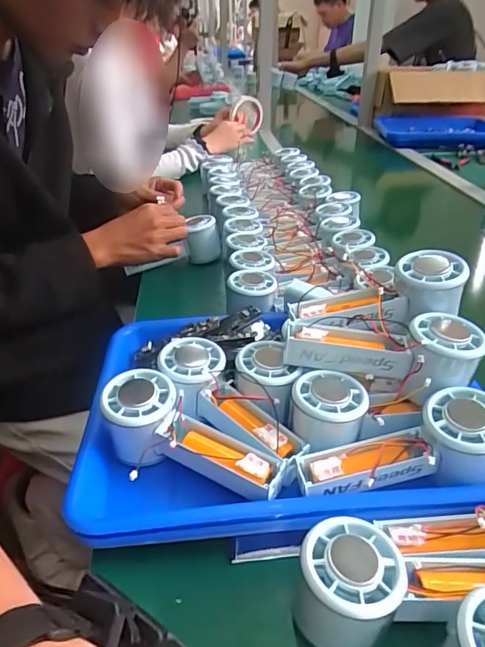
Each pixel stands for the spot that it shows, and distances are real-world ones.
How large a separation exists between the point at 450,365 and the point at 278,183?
2.085ft

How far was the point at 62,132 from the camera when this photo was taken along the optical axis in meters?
0.789

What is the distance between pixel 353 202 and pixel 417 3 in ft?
4.340

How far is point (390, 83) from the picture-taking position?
138.1 centimetres

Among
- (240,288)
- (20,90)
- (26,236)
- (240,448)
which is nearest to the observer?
(240,448)

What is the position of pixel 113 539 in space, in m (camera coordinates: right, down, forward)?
(-0.086, 0.144, 0.319)

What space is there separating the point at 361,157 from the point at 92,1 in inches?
43.84

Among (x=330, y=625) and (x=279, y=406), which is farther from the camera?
(x=279, y=406)

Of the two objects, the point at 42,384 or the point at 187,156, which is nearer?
the point at 42,384

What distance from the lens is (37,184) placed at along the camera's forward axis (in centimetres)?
61.5

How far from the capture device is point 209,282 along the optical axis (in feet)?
2.505

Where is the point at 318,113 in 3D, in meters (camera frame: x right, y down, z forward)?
(0.359, -0.992, 2.259)

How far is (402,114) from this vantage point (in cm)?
146.0

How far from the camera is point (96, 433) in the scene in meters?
0.387

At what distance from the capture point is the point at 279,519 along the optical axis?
319 millimetres

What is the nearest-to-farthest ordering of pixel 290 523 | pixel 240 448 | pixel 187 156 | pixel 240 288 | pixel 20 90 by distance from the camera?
pixel 290 523 < pixel 240 448 < pixel 240 288 < pixel 20 90 < pixel 187 156

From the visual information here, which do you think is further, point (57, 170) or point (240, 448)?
point (57, 170)

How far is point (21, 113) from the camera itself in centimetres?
68.3

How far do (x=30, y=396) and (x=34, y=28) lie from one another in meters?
0.477

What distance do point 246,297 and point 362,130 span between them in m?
1.238

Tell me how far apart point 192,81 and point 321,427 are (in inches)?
101.64

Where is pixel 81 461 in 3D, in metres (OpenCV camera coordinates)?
(-0.122, 0.104, 0.361)

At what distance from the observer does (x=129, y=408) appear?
361 mm
